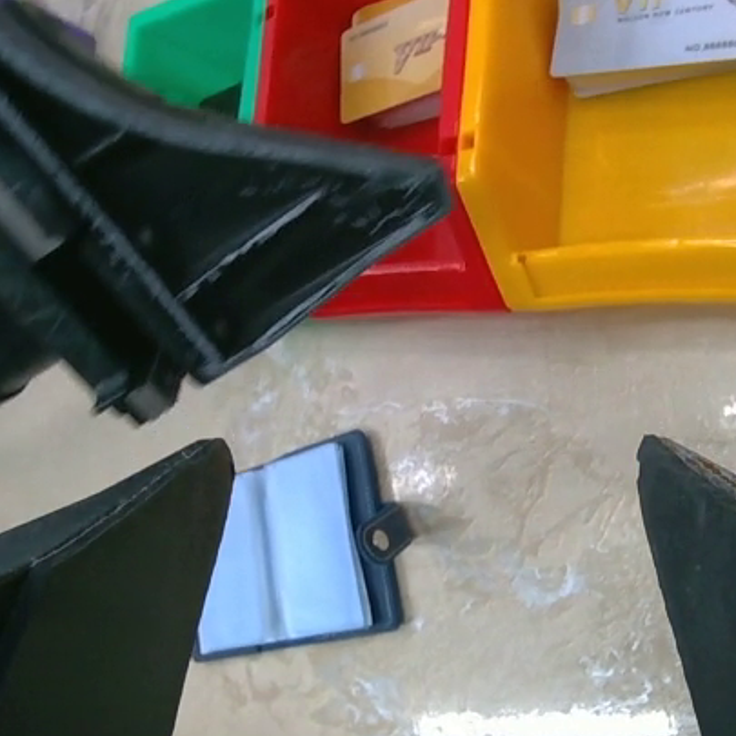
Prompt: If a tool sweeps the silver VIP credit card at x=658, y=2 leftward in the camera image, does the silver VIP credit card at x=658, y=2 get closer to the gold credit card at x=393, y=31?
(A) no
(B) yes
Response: (B)

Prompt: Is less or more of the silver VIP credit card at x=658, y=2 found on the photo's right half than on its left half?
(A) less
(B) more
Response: (B)

